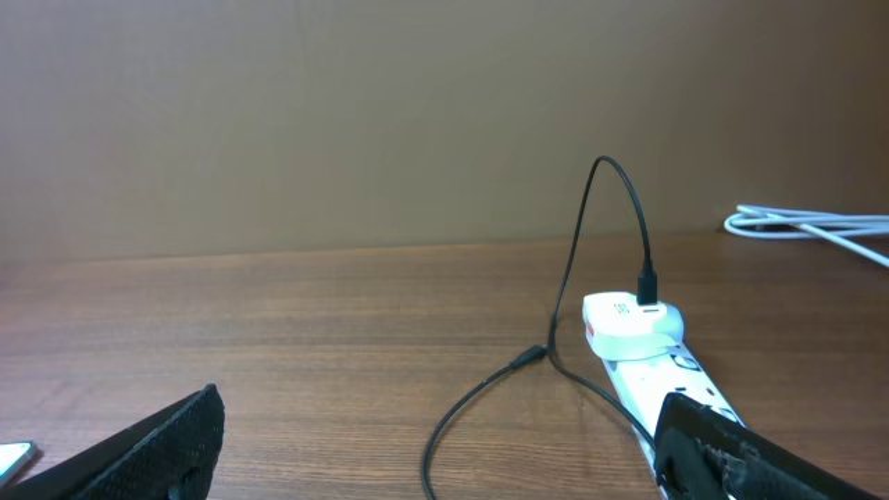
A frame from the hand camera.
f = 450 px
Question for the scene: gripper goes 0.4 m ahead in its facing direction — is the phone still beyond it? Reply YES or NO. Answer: NO
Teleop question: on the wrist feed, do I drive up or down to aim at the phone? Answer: Down
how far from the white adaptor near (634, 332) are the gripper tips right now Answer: Approx. 0.278 m
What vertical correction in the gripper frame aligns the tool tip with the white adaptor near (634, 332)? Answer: 0.122 m down
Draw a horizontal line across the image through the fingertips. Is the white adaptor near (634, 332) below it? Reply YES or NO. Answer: NO
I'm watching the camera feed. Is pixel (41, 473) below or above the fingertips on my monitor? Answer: Below
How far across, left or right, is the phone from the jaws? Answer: 0.320 m to the left
